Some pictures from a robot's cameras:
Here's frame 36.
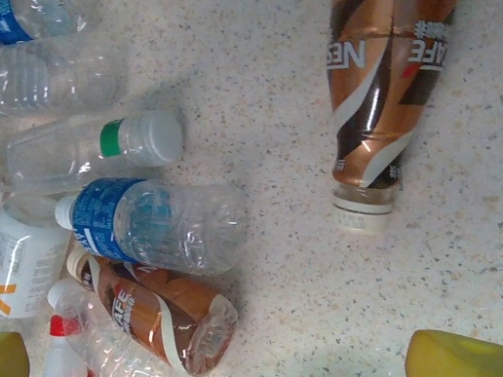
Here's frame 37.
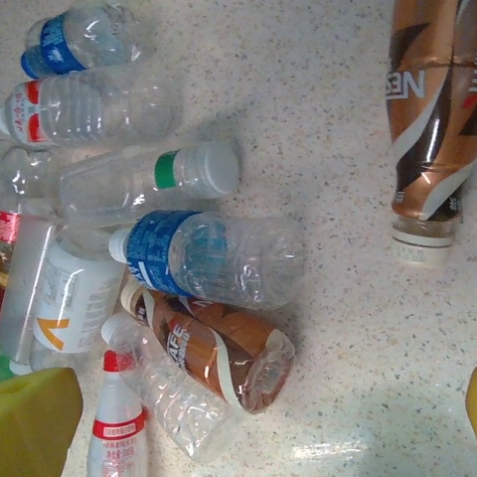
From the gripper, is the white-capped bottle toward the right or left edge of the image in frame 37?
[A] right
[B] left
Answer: B
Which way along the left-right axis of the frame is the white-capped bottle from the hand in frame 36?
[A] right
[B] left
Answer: B
